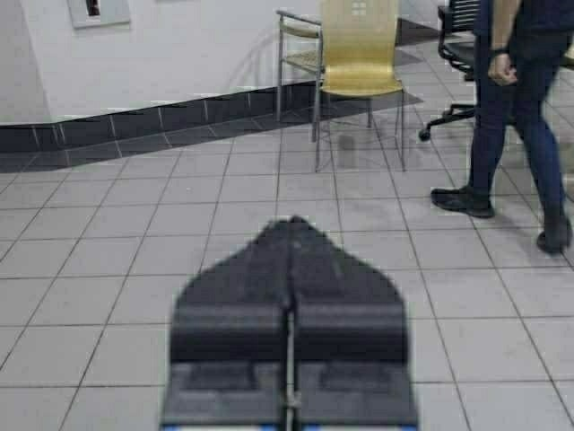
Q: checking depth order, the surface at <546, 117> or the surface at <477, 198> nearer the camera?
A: surface at <477, 198>
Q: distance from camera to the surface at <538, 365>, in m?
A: 1.65
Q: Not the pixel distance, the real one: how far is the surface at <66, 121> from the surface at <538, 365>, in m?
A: 2.53
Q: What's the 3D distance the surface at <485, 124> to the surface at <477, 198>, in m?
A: 0.35
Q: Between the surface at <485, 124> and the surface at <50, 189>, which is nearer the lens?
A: surface at <485, 124>
